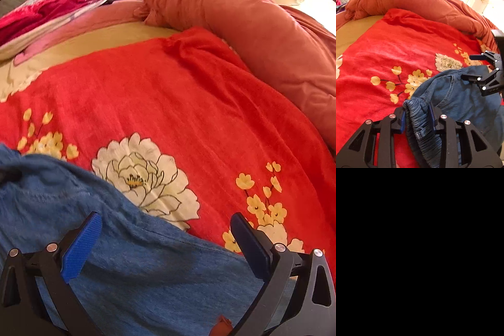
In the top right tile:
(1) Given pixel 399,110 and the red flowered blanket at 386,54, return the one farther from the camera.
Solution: The red flowered blanket at 386,54
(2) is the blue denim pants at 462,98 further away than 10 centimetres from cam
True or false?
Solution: True
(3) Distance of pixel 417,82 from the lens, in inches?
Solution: 5.9 inches
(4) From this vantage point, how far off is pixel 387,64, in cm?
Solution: 13.9 centimetres
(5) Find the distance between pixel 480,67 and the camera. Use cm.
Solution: 25.7 centimetres
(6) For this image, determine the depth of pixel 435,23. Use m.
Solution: 0.289 metres
